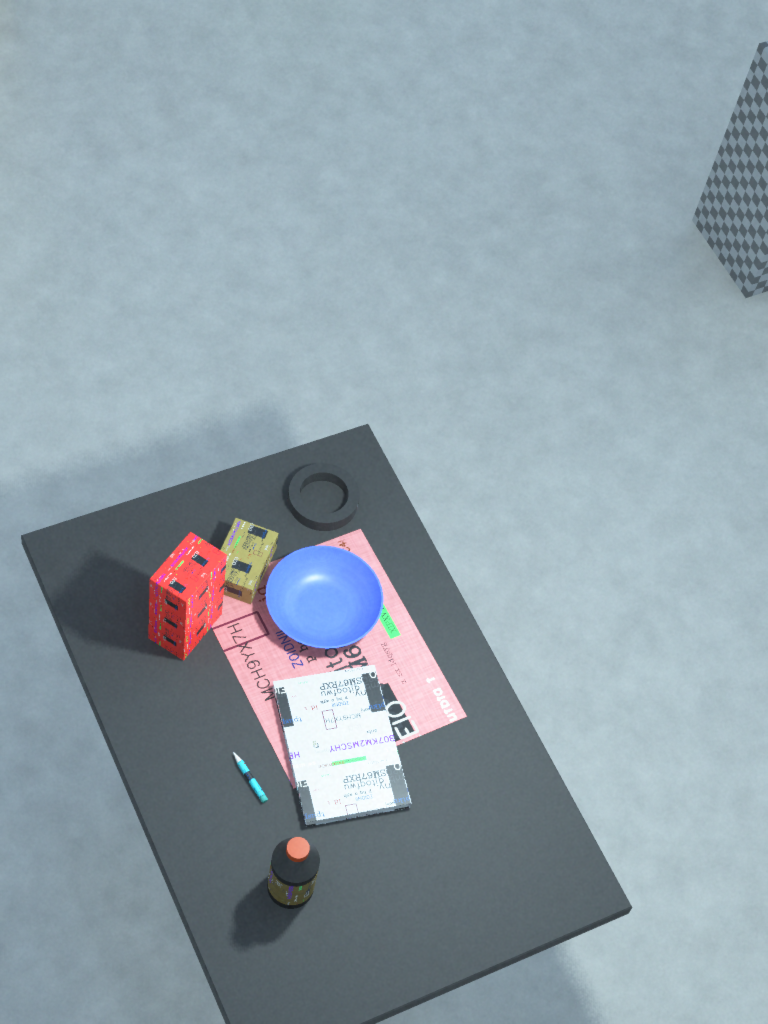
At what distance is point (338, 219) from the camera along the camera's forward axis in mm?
4083

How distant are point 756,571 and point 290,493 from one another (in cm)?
120.5

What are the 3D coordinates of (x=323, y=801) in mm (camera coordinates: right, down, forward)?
(-85, 407, 2649)

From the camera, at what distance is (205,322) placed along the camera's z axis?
3.893 meters

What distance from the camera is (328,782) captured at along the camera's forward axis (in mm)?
2665

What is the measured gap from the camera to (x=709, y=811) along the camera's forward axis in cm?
342.9

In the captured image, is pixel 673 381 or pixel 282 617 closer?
pixel 282 617

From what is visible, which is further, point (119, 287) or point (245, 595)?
point (119, 287)

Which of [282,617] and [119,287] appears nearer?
[282,617]

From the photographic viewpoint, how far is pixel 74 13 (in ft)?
14.185

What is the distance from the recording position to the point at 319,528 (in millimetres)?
2902

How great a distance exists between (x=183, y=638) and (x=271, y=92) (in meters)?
1.925

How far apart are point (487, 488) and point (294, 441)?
39.6cm

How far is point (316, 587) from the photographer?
9.342 ft

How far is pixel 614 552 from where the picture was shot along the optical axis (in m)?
3.706

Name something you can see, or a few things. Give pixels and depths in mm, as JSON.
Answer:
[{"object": "pen", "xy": [251, 779], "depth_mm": 2663}, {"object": "box", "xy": [247, 558], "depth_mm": 2813}]

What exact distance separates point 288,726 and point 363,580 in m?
0.268

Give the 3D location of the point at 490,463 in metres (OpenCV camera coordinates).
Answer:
(0.214, -0.097, 3.785)
